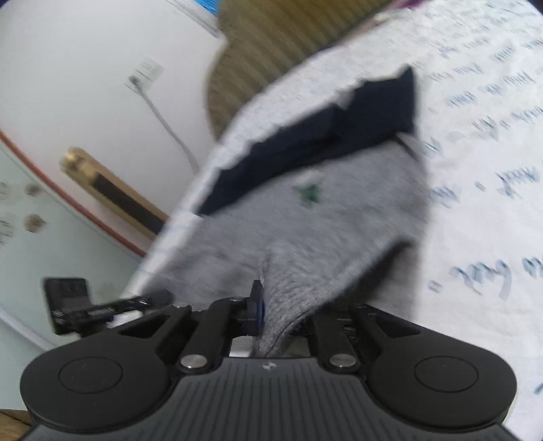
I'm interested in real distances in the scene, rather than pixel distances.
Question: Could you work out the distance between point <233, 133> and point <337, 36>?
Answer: 0.812 meters or so.

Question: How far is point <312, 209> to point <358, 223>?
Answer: The distance is about 0.071 meters.

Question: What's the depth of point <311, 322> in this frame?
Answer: Its depth is about 0.080 meters.

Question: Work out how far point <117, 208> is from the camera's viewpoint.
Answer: Looks like 0.944 meters.

